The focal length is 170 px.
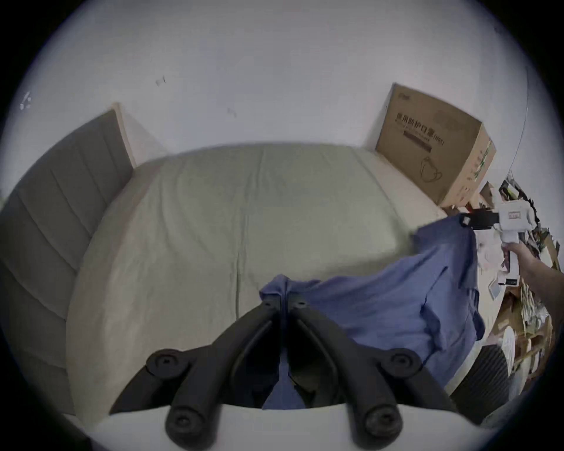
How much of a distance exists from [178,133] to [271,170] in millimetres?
541

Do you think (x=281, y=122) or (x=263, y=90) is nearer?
(x=263, y=90)

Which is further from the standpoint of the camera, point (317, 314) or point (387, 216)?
point (387, 216)

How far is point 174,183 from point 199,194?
152 millimetres

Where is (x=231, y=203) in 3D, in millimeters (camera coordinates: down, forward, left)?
(-67, 462, 145)

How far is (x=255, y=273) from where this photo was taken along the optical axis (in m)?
0.324

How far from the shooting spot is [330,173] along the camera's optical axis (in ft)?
2.025

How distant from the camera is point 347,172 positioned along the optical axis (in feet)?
2.113

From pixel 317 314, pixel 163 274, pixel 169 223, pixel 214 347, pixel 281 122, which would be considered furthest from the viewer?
pixel 281 122

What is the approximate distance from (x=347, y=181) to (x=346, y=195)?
4.10 inches

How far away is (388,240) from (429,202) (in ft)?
1.556

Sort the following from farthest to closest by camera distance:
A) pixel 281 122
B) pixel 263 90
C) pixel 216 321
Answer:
pixel 281 122
pixel 263 90
pixel 216 321

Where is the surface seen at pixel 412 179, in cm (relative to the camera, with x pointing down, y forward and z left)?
(-26.1, 71.8, -72.3)

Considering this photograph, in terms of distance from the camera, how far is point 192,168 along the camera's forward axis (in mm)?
596

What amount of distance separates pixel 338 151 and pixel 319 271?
726mm

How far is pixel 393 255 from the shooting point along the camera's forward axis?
0.371m

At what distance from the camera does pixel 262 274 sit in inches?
12.78

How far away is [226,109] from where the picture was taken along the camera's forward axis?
2.087ft

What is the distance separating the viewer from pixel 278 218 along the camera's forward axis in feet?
1.412

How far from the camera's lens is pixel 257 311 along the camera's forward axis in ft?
0.286

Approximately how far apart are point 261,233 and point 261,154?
0.455m

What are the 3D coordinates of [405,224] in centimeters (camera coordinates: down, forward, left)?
(-0.7, 45.9, -40.8)
